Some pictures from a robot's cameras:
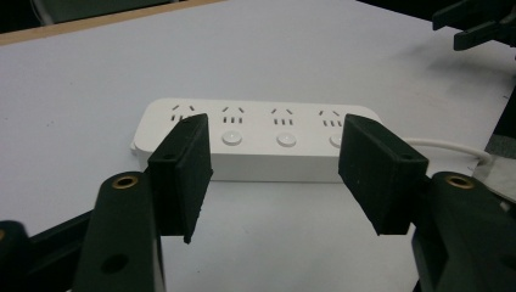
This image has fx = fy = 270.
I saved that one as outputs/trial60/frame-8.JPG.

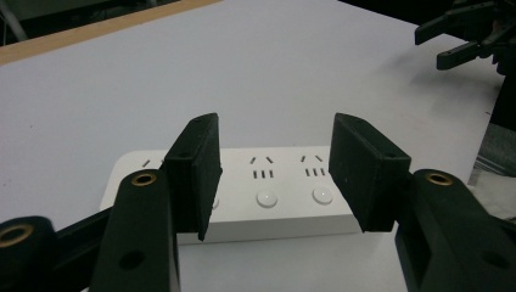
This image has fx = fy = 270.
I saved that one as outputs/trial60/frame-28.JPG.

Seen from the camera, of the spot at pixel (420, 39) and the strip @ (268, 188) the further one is the spot at pixel (420, 39).
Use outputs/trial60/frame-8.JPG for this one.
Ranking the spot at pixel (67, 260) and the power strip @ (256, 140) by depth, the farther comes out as the power strip @ (256, 140).
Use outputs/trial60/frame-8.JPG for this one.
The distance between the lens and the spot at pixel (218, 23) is 19 in.
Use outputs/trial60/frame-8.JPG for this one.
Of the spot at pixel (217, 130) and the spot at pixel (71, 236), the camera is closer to the spot at pixel (71, 236).
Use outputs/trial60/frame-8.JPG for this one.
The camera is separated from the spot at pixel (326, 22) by 20 in.
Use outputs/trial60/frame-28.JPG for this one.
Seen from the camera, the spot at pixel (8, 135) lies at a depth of 10 in.
